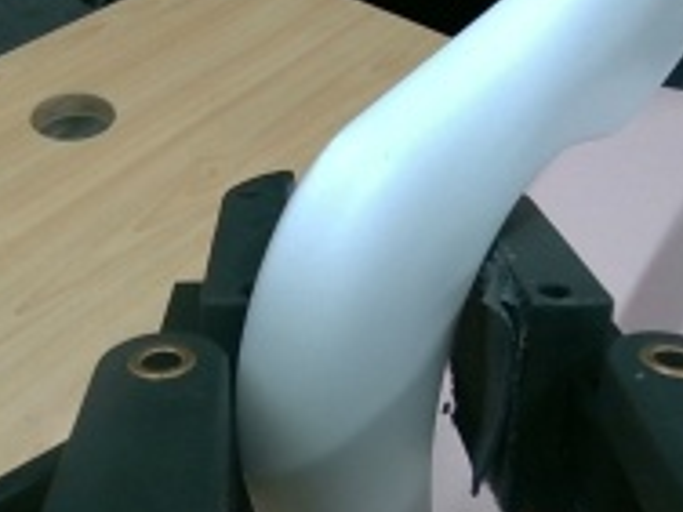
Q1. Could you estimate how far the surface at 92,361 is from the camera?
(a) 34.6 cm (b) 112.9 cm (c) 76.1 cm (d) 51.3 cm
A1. a

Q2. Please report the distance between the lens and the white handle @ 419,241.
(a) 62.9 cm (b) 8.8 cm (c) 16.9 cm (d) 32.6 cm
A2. b

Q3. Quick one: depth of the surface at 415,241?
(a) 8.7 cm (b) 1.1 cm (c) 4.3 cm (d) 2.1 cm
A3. a

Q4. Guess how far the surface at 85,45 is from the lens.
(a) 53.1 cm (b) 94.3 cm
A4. a

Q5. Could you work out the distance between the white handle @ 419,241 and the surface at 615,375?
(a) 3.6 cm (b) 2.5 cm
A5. b

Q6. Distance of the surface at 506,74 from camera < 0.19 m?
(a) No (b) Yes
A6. b

